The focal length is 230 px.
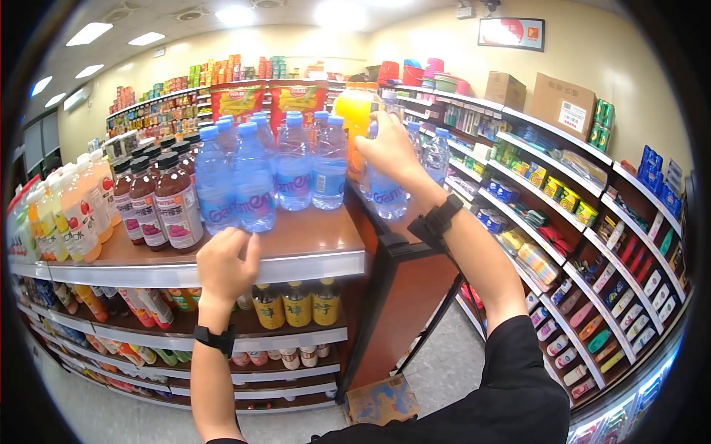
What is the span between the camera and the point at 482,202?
5.744 feet

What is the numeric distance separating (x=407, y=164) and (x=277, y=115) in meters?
0.524

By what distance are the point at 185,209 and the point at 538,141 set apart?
6.608 ft

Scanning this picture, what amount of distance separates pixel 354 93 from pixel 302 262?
527mm

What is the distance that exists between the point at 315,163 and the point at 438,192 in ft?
0.845

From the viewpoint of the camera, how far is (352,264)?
39.1 cm

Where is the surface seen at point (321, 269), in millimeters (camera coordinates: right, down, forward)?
(-54, 70, 375)

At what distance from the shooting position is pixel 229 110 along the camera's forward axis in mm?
576

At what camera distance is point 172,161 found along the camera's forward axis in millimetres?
262

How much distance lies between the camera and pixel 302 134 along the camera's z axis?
41.8cm

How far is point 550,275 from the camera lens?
1.071 meters

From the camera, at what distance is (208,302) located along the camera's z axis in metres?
0.270

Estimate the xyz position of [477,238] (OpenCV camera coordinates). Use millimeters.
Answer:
(165, 15, 269)

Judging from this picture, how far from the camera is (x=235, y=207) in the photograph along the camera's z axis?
1.178 feet

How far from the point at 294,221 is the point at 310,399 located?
1.186m

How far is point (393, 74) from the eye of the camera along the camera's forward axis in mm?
2812

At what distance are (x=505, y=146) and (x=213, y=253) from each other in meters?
1.890

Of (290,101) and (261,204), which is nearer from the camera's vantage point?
(261,204)

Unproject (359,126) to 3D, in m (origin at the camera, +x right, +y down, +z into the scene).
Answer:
(0.017, -0.261, 0.546)
